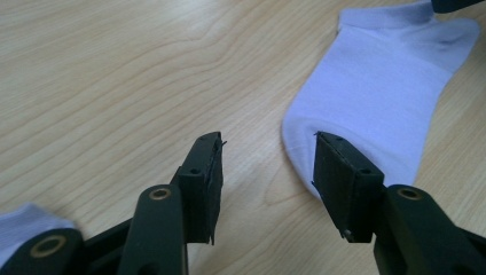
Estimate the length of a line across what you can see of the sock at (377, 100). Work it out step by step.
True span ≈ 8.2 cm
Endpoints: (313, 72), (429, 123)
Span in pixels = sqrt((429 - 313)^2 + (123 - 72)^2) = 127 px
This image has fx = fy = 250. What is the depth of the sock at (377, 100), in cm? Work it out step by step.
Depth = focal length * true span / span in pixels = 250 * 8.2 / 127 = 16.1 cm
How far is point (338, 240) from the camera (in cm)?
12.9
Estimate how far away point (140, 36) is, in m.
0.182
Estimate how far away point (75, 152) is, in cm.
14.2
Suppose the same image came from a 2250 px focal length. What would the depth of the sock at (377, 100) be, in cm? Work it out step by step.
Depth = focal length * true span / span in pixels = 2250 * 8.2 / 127 = 145.3 cm
